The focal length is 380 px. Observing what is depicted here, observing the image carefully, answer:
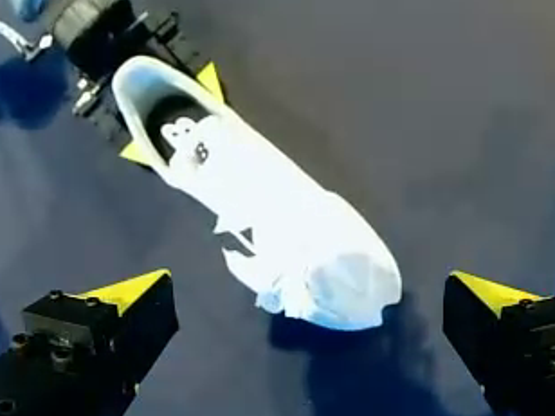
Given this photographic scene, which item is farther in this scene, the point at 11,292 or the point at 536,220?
the point at 11,292

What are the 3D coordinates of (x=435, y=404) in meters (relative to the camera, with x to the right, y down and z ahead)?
(0.145, 0.198, 0.312)

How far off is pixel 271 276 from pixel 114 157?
0.23m

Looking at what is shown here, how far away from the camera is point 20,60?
0.42 metres

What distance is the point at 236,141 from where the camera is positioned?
264 mm

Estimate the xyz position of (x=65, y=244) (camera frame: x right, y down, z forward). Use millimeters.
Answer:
(-236, 49, 377)

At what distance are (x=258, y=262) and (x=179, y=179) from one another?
8.4 cm

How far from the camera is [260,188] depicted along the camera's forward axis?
0.882ft

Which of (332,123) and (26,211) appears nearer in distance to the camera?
(332,123)

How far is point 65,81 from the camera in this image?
40.6 centimetres

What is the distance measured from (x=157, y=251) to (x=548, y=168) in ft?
1.35

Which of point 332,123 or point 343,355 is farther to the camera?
point 332,123

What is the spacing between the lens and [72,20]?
0.23 meters

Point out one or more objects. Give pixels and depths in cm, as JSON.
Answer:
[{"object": "shoe", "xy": [251, 204], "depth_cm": 27.0}]

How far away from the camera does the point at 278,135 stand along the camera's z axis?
1.193 feet

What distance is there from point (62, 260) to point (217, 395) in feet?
0.71

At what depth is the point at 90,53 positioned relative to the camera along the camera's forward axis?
10.34 inches

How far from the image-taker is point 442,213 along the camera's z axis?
0.34m
